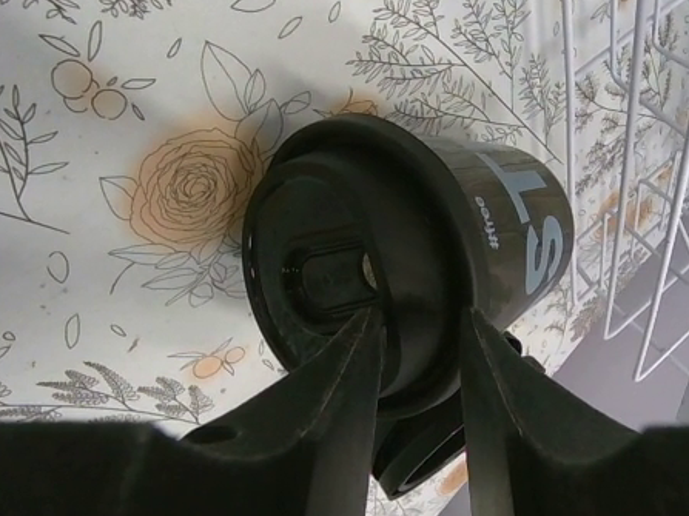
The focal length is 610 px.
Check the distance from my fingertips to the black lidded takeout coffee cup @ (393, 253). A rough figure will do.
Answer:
2 cm
